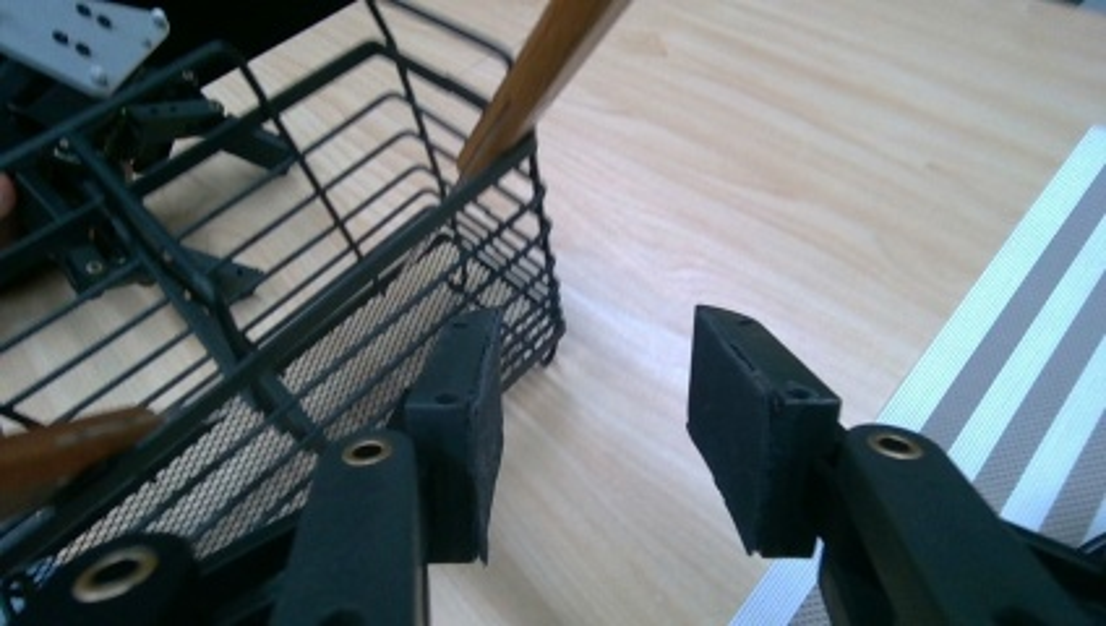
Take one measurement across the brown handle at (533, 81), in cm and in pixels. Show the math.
True span ~ 1.0 cm
Opposite edges: (514, 66), (553, 96)
Span in pixels = sqrt((553 - 514)**2 + (96 - 66)**2) = 49 px
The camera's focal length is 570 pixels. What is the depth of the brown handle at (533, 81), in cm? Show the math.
Distance from the camera = focal length * true span / span in pixels = 570 * 1.0 / 49 = 11.6 cm
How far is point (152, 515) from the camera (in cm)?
21.4
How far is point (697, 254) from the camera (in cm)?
27.8
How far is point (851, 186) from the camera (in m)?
0.29
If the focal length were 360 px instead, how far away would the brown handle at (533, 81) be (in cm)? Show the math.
Distance from the camera = focal length * true span / span in pixels = 360 * 1.0 / 49 = 7.3 cm
